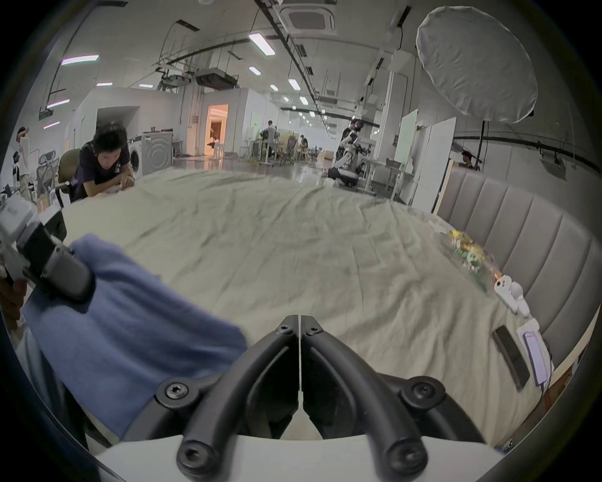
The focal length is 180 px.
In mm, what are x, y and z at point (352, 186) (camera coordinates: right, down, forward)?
(1162, -1240, 3836)

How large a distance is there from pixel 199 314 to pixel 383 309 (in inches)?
10.20

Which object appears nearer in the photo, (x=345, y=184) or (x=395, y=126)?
(x=345, y=184)

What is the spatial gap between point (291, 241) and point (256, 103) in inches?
315.82

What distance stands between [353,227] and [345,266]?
20.3 cm

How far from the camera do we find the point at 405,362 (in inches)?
6.50

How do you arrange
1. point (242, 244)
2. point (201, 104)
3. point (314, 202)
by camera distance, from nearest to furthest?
point (242, 244), point (314, 202), point (201, 104)

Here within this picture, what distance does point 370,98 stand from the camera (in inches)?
199.39

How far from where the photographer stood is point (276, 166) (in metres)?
5.010

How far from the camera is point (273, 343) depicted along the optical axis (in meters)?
0.073

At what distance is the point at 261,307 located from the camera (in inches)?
8.61

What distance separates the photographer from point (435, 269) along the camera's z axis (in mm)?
364

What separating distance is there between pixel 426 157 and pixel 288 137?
4.768 meters

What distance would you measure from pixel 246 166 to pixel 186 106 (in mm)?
4369

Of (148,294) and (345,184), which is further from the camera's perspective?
(345,184)

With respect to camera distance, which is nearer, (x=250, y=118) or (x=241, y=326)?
(x=241, y=326)

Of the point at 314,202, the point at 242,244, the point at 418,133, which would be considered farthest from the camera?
the point at 418,133

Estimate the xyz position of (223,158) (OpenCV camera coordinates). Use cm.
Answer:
(-286.3, -306.2, 572.6)

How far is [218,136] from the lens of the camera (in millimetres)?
6076

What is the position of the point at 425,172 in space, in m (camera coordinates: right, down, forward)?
(2.225, -1.240, 2.537)

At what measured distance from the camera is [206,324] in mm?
175

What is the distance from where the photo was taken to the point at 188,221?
37.3cm

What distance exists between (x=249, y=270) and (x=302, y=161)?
694.5 centimetres
